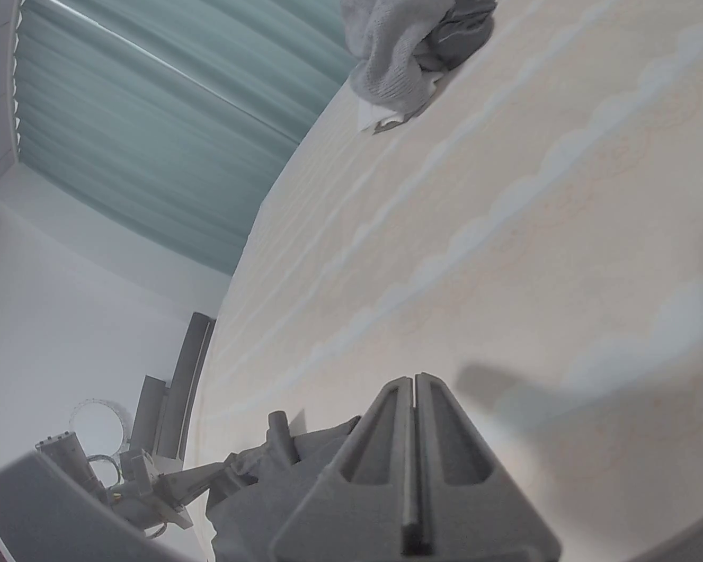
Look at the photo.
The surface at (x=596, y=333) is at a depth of 6.0 cm.
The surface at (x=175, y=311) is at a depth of 229.2 cm.
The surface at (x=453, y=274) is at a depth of 12.0 cm.
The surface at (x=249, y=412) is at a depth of 32.3 cm.
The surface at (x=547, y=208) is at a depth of 8.5 cm.
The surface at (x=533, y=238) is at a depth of 8.8 cm.
